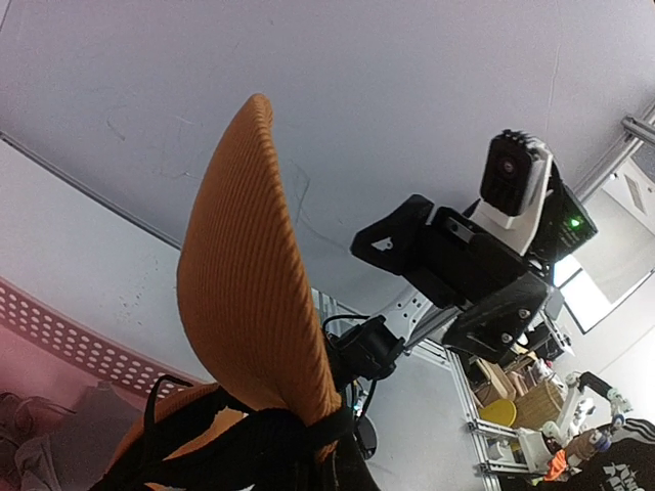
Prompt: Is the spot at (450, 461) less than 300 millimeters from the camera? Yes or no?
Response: no

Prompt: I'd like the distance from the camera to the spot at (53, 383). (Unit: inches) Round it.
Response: 11 inches

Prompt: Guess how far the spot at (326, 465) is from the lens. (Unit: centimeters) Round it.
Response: 6 centimeters

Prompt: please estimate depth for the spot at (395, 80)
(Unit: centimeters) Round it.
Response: 47 centimeters

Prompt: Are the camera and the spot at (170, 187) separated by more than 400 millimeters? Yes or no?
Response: yes

